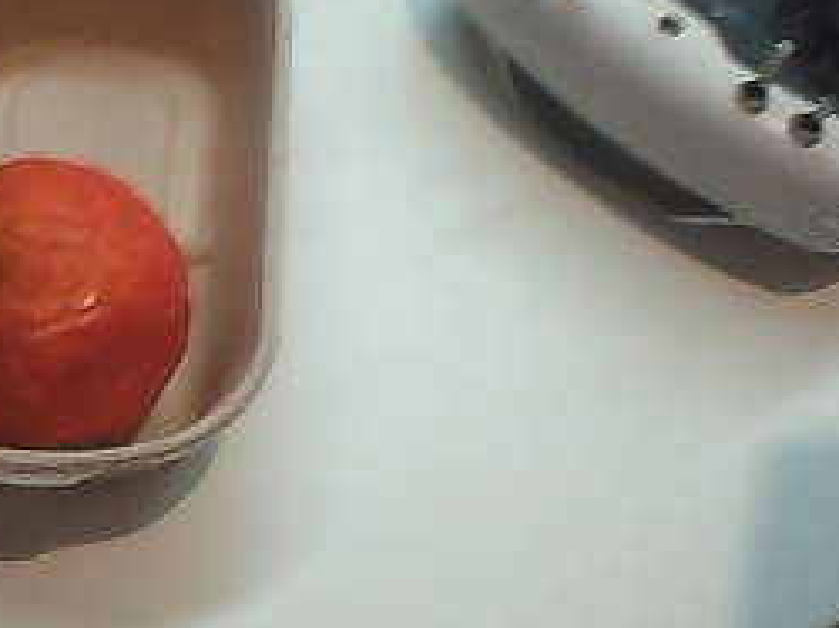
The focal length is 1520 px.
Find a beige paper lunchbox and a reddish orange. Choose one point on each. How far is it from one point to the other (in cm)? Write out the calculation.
Beige paper lunchbox: pixel (112, 35), depth ≈ 48.3 cm
Reddish orange: pixel (38, 287), depth ≈ 35.8 cm
Difference in the image plane ≈ 7.6 cm
Depth difference = 48.3 − 35.8 = 12.5 cm
Total distance = √(difference in the image plane² + depth difference²) = √(7.6² + 12.5²) = 14.6 cm
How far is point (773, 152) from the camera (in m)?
0.443
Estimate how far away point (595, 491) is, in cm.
43.0
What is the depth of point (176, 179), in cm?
46.6
